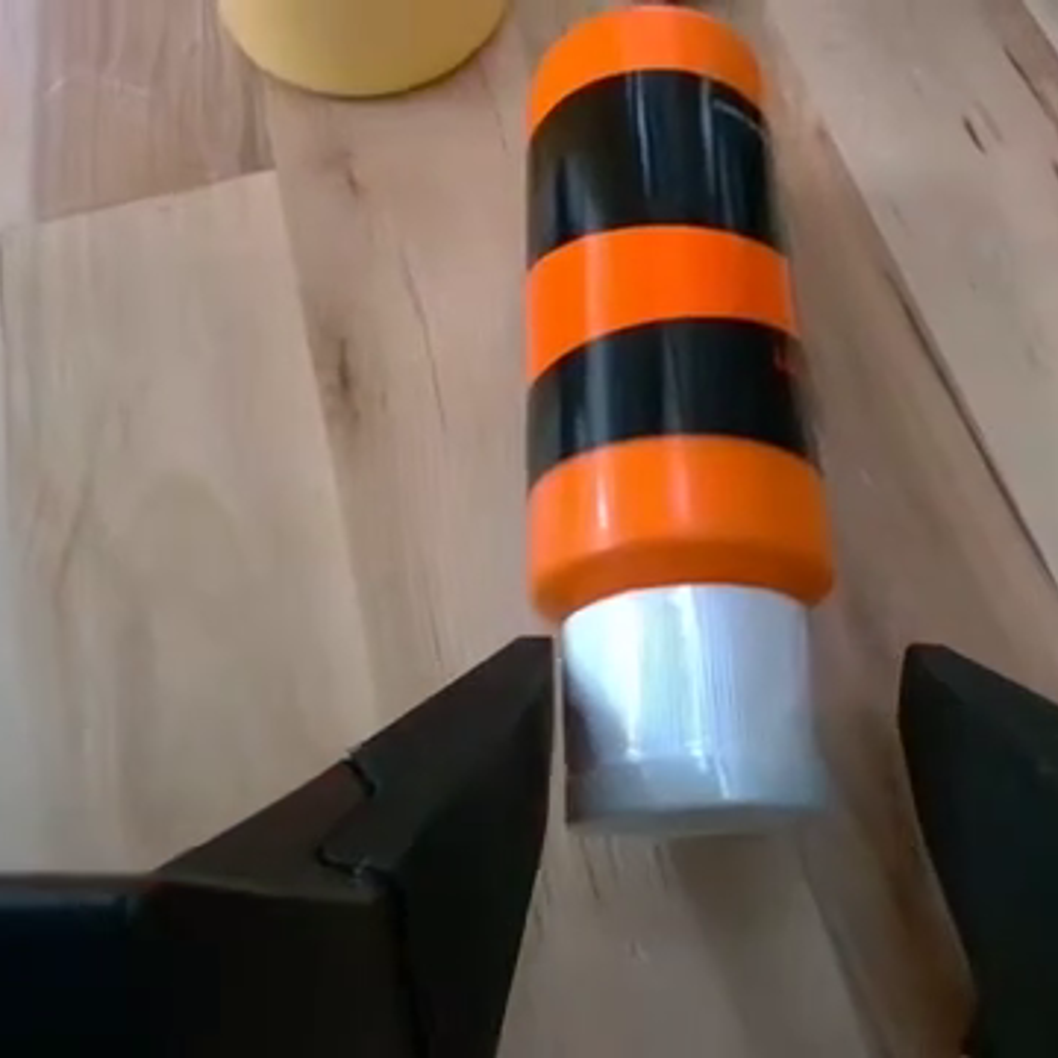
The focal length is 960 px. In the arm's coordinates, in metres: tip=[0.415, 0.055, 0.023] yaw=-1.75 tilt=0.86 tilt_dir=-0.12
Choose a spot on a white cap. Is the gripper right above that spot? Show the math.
White cap: pixel (692, 759)
Going straight down, the gripper lands at: (737, 702)
Error right in the image ≈ -0.005 m
Error up in the image ≈ -0.012 m
Image right, in the arm's axes = (cos(yaw), sin(yaw)) = (cos(-1.75), sin(-1.75)) = (-0.178, -0.984)
Image up, in the arm's axes = (-sin(yaw), cos(yaw)) = (0.984, -0.178)
Move = error right * image right + error up * image up = -0.005 * (-0.178, -0.984) + (-0.012) * (0.984, -0.178) = (-0.011, 0.007) m
New position = tip + move = (0.415, 0.055) + (-0.011, 0.007) = (0.404, 0.062) m
Length of the move = sqrt((-0.011)^2 + 0.007^2) = 0.013 m
Lined up (within 0.02 m)? 0.013 < 0.02, so yes
